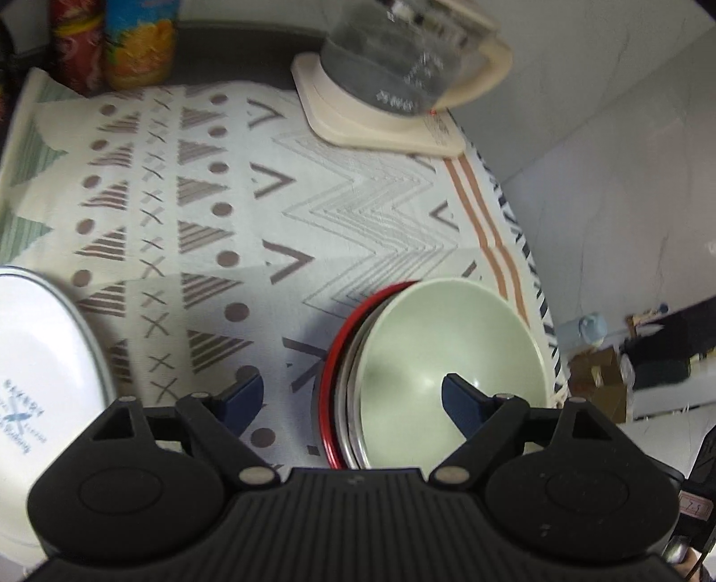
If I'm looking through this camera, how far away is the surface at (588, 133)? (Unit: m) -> 0.689
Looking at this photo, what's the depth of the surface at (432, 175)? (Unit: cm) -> 38.5
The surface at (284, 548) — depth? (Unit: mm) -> 41
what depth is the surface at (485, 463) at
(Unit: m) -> 0.064
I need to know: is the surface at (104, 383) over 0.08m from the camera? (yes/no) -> Yes.
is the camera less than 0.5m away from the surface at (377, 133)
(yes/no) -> Yes.
